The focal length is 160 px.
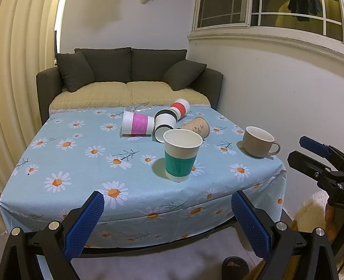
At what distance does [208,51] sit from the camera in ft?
4.062

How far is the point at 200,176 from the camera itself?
0.345m

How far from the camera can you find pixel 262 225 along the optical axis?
66mm

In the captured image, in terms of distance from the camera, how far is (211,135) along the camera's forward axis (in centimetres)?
53.9

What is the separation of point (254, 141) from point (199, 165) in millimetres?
186

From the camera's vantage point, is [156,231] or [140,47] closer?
[156,231]

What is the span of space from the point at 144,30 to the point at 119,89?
0.805 m

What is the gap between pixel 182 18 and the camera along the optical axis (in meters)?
1.354

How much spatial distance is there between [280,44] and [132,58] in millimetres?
1217

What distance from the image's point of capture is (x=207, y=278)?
431 millimetres

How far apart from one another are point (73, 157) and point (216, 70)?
3.929ft

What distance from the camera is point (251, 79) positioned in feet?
2.834

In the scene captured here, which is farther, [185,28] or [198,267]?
[185,28]

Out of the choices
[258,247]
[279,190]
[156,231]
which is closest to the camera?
[258,247]

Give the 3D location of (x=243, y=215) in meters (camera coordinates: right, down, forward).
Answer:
(0.046, 0.047, 0.086)

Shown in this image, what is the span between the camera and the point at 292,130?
63.8 centimetres

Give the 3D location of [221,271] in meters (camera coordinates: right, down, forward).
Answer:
(0.206, 0.527, 0.454)
